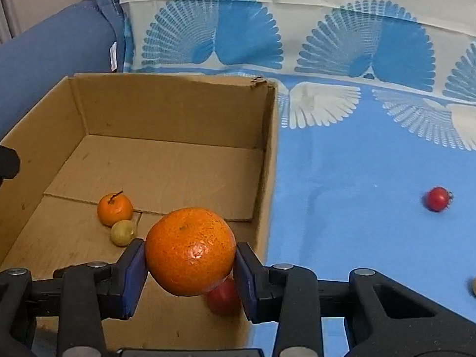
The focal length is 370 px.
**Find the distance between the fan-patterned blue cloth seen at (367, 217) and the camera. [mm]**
Maybe 412 mm.

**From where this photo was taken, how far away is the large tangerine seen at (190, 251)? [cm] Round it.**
The large tangerine seen at (190, 251) sits about 12 cm away.

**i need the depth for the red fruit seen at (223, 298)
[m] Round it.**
The camera is 0.30 m from the red fruit seen at (223, 298).

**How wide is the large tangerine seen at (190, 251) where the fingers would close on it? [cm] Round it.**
Best guess: 3 cm.

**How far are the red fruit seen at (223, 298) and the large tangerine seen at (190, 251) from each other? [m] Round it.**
About 0.20 m apart.

